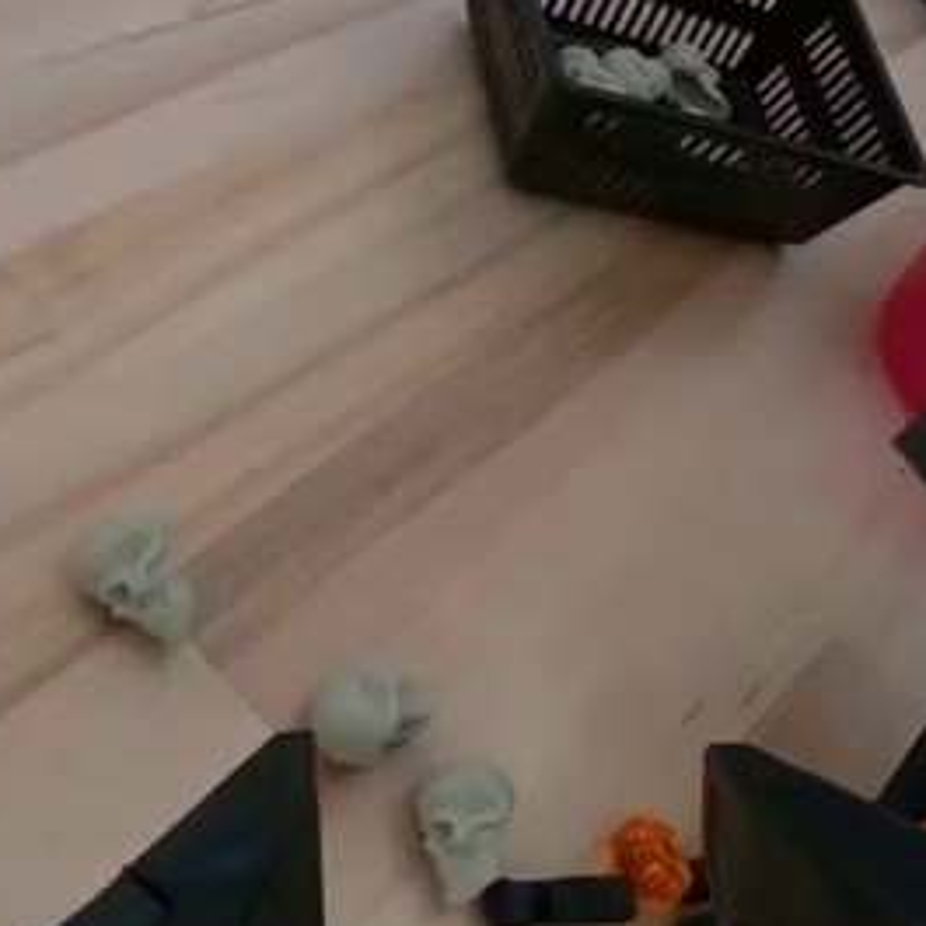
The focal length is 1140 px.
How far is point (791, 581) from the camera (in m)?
0.358
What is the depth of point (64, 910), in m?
0.229
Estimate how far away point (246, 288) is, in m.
0.314
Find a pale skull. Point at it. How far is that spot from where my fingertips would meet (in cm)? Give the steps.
Where the fingertips would meet: at (571, 802), depth ≈ 11.0 cm
Pale skull: at (469, 798), depth ≈ 26.1 cm
Ahead = object depth − fingertip depth = 26.1 − 11.0 = 15.1 cm
Right of the fingertips ≈ -0.9 cm
Down from the fingertips ≈ 2.6 cm
Total distance = √(ahead² + right² + down²) = √(15.1² + (-0.9)² + 2.6²) = 15.3 cm
